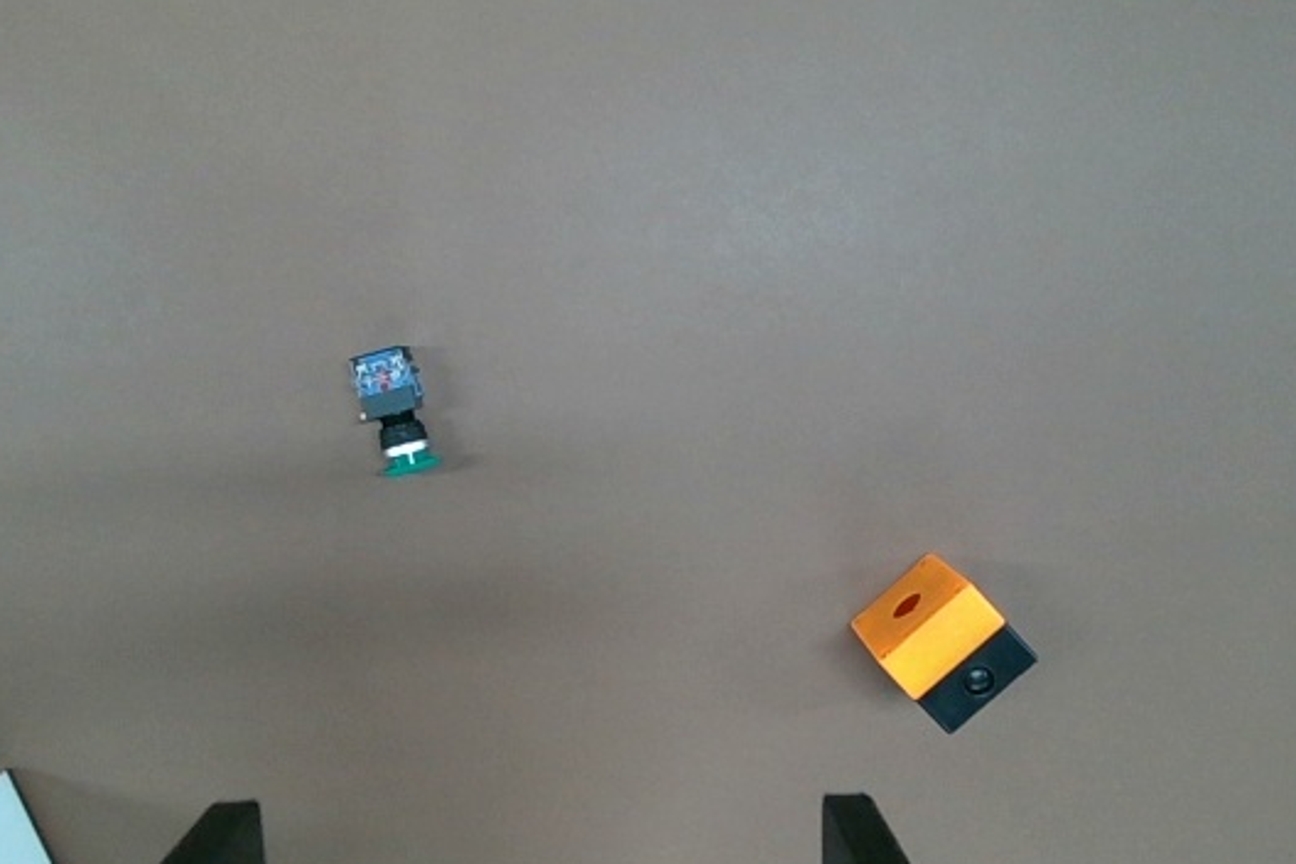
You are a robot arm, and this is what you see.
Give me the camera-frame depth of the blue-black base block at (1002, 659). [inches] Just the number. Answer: 22
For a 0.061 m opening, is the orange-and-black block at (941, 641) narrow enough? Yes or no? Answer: No
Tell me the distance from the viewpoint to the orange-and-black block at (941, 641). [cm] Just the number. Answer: 56
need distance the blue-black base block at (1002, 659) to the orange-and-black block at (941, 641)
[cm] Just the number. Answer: 4
